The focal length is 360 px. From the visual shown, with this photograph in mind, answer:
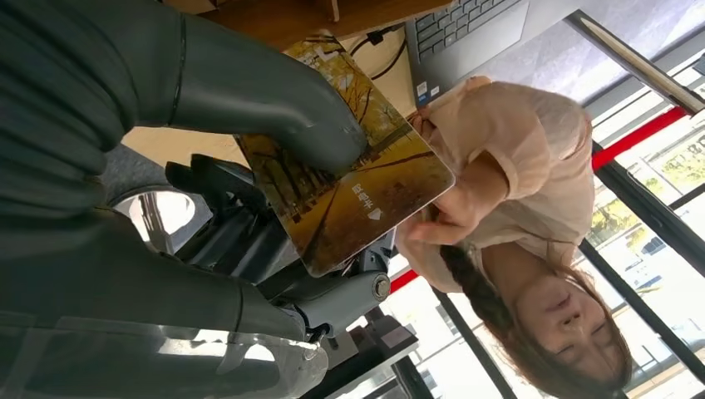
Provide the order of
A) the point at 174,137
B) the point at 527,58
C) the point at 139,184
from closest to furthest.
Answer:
the point at 174,137
the point at 139,184
the point at 527,58

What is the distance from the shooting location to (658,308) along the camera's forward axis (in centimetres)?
266.5

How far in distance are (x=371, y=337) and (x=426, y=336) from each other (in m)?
2.380

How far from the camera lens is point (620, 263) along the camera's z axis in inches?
112.13

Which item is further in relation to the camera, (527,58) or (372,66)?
(527,58)

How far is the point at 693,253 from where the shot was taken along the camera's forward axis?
2.575 m

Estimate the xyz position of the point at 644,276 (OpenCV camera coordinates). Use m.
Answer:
(2.281, 0.561, 2.756)

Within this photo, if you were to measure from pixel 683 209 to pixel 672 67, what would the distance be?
3.942 feet

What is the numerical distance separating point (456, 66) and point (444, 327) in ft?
9.749

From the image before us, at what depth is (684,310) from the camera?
2596 mm

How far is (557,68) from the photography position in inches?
89.87

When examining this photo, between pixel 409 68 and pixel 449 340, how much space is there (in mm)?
3012

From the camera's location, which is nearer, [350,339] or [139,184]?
[350,339]

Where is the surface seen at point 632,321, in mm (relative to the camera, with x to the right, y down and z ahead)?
(2152, 897, 2716)

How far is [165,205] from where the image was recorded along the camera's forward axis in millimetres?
1458

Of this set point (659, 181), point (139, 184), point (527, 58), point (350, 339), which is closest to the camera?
point (350, 339)

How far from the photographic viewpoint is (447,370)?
9.848 ft

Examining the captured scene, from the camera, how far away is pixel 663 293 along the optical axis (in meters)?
2.676

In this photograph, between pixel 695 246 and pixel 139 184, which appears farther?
pixel 695 246

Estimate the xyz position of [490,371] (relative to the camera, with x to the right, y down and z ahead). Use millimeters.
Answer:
(1124, 1360, 2884)

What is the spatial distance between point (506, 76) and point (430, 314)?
209.1 cm

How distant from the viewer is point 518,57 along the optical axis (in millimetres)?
1968

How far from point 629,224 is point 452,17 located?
3.264 metres
